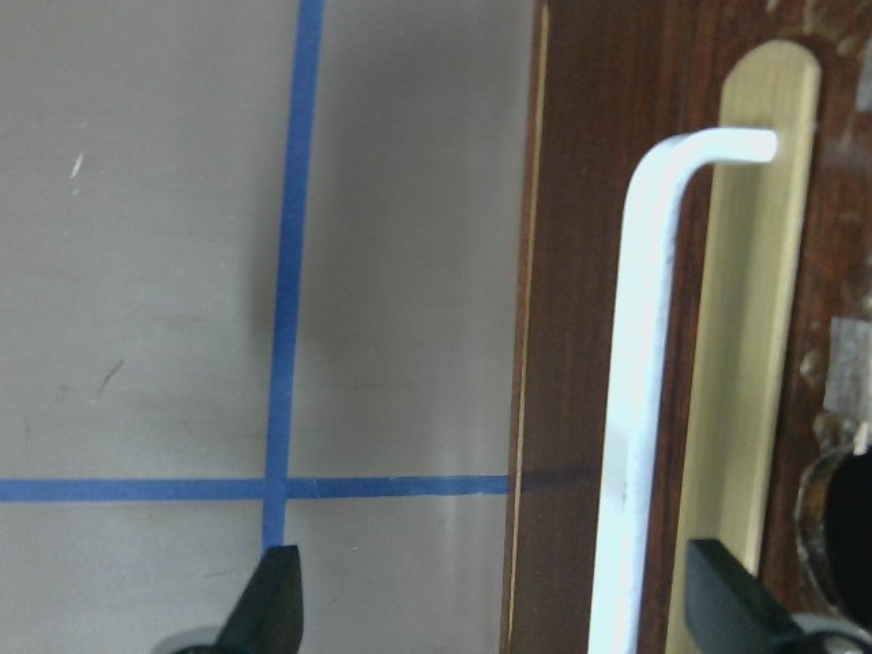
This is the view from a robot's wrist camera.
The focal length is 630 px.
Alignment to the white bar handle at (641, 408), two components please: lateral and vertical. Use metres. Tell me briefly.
Go 0.037 m to the right and 0.039 m up.
